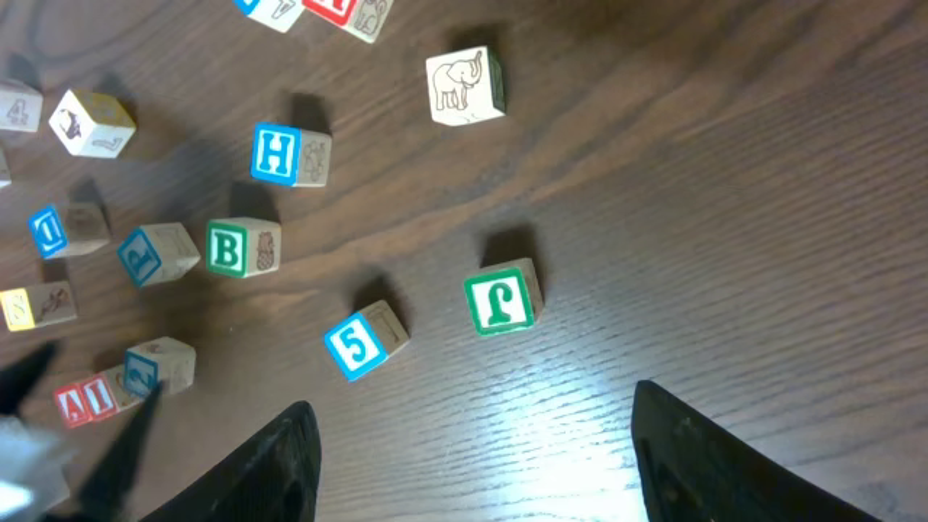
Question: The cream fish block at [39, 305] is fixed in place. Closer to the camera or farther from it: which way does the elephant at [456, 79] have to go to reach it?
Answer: farther

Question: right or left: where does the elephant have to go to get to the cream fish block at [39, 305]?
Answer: left

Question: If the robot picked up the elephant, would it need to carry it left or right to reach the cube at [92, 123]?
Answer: left

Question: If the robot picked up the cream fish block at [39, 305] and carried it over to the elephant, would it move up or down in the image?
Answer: up

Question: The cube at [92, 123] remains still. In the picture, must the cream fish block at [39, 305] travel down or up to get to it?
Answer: up

